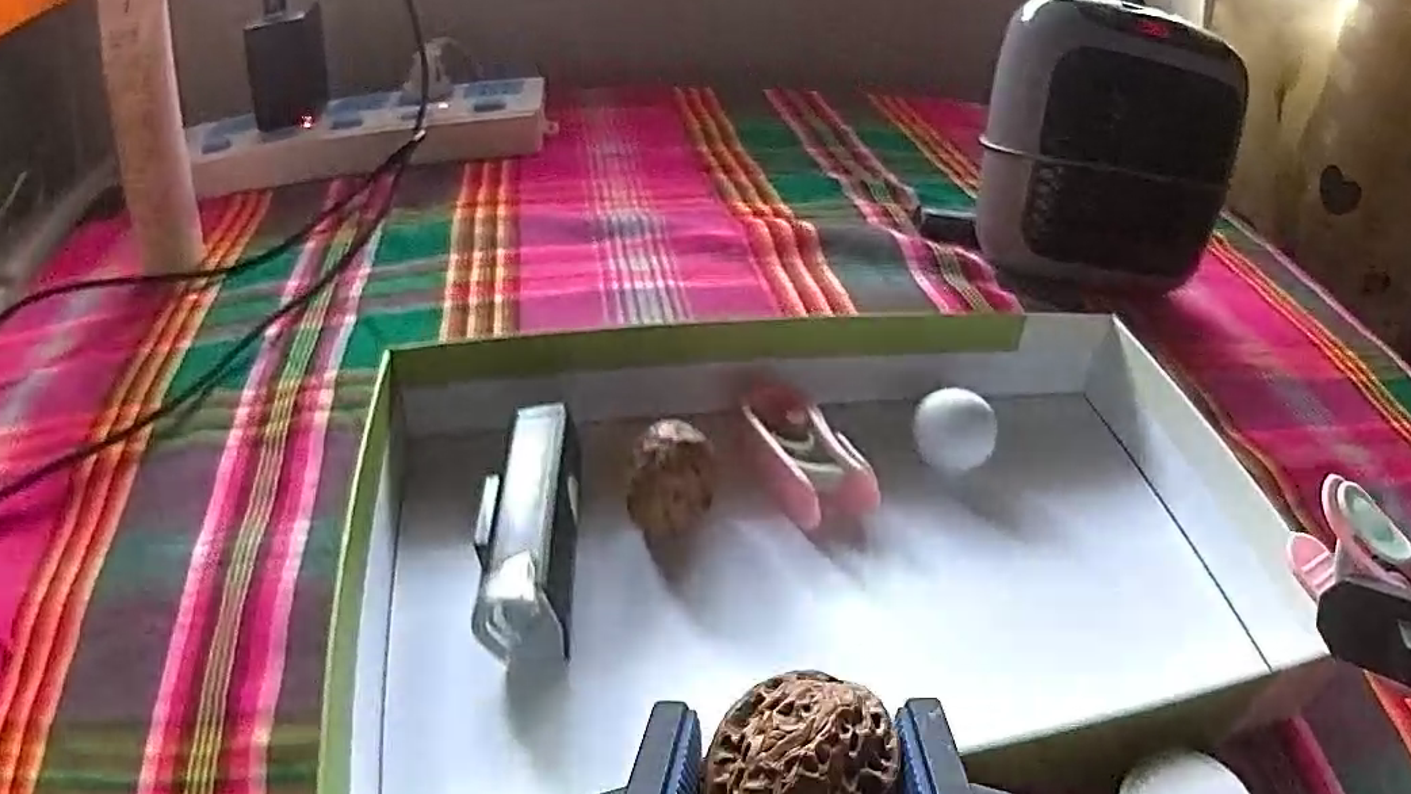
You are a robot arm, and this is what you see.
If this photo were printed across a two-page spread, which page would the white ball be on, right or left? right
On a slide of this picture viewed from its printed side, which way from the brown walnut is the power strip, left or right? left
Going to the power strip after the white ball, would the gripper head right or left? left
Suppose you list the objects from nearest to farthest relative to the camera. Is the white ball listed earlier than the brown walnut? no
